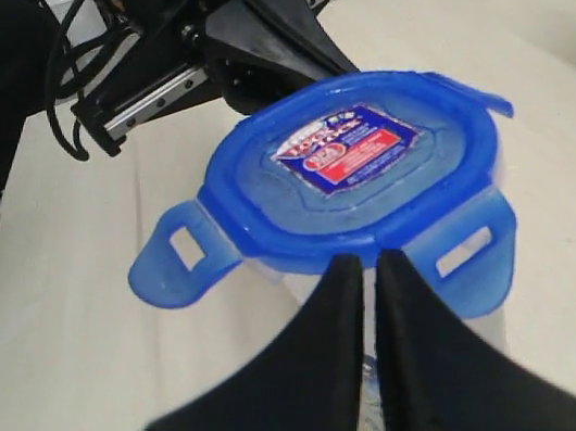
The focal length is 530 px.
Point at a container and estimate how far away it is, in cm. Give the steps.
Location: (363, 165)
Edge pixels: (225, 140), (500, 307)
Span in pixels = √((500 − 225)² + (307 − 140)²) = 322 px
Actual span ≈ 10.1 cm
Depth = focal length × actual span / span in pixels = 530 × 10.1 / 322 = 16.6 cm
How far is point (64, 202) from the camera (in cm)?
49.4
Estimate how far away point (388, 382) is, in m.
0.092
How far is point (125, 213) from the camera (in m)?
0.462
